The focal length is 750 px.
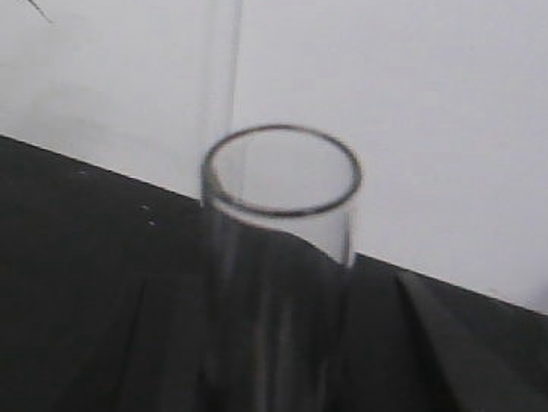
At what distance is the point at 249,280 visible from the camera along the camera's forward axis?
94mm

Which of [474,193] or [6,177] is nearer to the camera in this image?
[474,193]

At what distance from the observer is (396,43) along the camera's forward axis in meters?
0.79

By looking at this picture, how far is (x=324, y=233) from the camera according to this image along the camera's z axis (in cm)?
9.5

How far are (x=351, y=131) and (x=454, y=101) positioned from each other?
12.6cm

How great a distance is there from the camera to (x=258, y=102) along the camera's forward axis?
2.958 ft

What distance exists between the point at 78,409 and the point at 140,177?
0.96 metres

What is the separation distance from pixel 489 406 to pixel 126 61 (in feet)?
3.06

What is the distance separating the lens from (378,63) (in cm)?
81.2

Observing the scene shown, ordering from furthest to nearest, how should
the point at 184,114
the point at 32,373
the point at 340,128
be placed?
the point at 184,114
the point at 340,128
the point at 32,373

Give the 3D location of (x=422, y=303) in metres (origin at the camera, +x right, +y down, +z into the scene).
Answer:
(0.021, 0.013, 0.107)

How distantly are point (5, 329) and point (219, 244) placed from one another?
69.7 cm

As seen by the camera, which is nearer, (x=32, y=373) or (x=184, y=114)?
(x=32, y=373)

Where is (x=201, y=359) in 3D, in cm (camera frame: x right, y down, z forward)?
(-0.9, 1.9, 9.6)

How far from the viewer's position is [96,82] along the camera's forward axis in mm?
1004

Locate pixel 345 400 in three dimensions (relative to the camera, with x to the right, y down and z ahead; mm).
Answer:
(8, 23, 91)

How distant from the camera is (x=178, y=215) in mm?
958

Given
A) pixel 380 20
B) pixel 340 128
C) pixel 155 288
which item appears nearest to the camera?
pixel 155 288

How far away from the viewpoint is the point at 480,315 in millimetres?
831

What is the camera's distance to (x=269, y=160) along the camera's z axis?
102mm

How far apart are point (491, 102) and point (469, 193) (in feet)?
0.35

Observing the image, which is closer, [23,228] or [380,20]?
[380,20]

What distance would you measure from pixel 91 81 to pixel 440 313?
3.144ft
